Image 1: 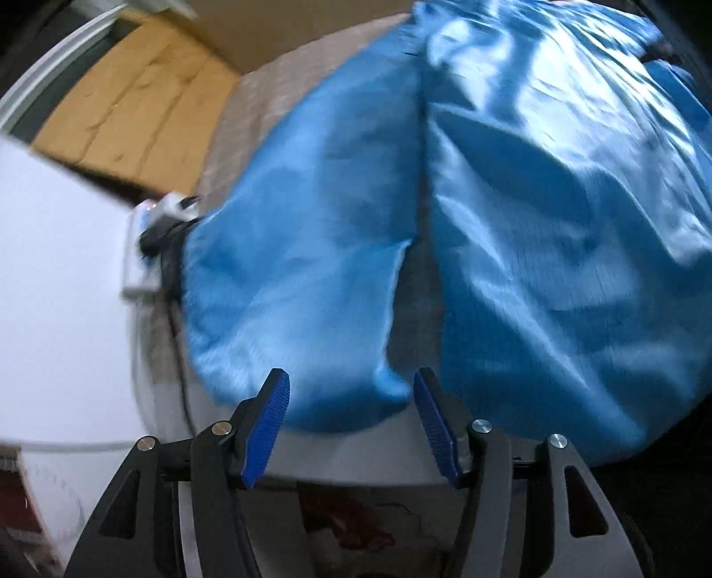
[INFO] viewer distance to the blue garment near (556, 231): 12 cm.
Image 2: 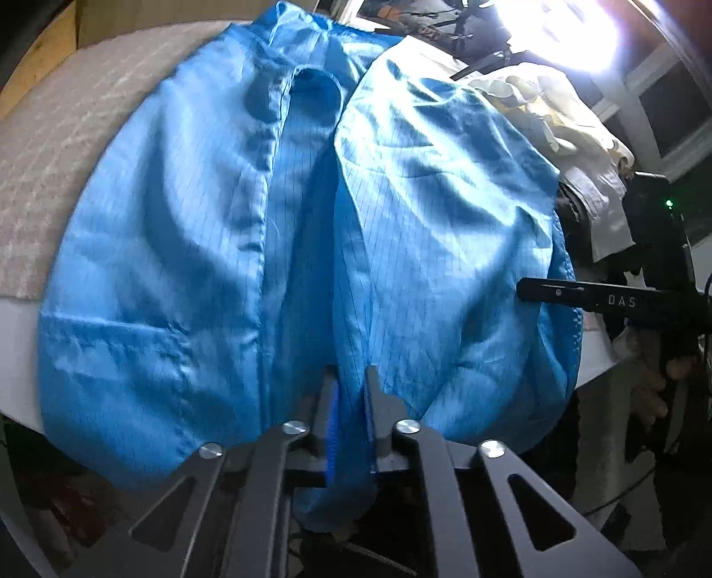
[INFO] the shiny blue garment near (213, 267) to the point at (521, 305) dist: 20 cm.
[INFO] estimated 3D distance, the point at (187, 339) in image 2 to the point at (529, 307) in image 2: 22 cm.
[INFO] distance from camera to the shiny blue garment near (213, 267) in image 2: 12 cm.
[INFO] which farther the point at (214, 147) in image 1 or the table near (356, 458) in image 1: The point at (214, 147) in image 1.
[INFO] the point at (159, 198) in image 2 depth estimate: 12 cm.
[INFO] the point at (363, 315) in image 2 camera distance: 12 cm.
